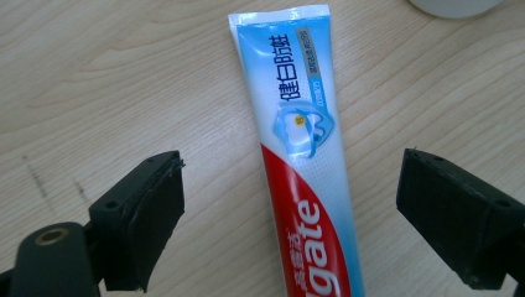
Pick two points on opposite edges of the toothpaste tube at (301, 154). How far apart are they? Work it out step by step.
Actual size ≈ 4.0 cm
Edges: (264, 159), (342, 149)
Size in the image = √((342 - 264)² + (159 - 149)²) = 79 px
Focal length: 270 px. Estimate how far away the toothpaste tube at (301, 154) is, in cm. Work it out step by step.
Distance from the camera = focal length · actual size / size in the image = 270 · 4.0 / 79 = 13.7 cm
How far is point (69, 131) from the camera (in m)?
0.163
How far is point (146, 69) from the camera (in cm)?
16.3
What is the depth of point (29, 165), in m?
0.163
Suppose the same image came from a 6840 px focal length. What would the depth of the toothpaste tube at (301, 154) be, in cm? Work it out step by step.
Distance from the camera = focal length · actual size / size in the image = 6840 · 4.0 / 79 = 346.3 cm
